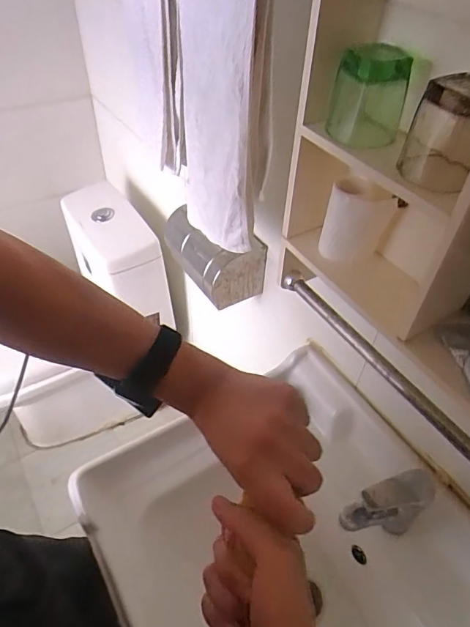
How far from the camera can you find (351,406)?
2.445 ft

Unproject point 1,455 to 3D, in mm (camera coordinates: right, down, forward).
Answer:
(-839, 511, 1598)

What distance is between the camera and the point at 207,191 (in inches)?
26.84

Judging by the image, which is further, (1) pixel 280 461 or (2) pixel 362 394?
(2) pixel 362 394

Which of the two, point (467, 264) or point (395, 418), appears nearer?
point (467, 264)

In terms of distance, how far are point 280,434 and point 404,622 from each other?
0.49 meters

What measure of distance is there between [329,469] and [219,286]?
1.233ft

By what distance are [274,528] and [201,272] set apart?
2.013ft

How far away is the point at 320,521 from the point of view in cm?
72.8

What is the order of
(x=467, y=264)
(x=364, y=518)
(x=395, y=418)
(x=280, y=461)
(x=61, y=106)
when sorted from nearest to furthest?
(x=280, y=461), (x=467, y=264), (x=364, y=518), (x=395, y=418), (x=61, y=106)

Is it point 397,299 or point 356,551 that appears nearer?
point 397,299

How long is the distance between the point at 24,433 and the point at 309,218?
1297 mm

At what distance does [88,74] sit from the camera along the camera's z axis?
132.7 cm

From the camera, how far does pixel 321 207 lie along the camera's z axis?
556 mm

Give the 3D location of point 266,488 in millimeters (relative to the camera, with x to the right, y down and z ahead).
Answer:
(23, 130, 329)

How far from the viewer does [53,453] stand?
1.47 m

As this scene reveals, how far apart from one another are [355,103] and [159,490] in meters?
0.58

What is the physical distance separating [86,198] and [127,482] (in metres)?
0.82

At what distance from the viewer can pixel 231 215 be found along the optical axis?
0.64 m

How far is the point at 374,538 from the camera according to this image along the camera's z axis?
68.5 centimetres

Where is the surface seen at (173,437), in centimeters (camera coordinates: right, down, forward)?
(-9.9, 20.2, 72.4)

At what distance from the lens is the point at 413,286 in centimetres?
59.2

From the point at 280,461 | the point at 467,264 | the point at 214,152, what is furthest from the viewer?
the point at 214,152
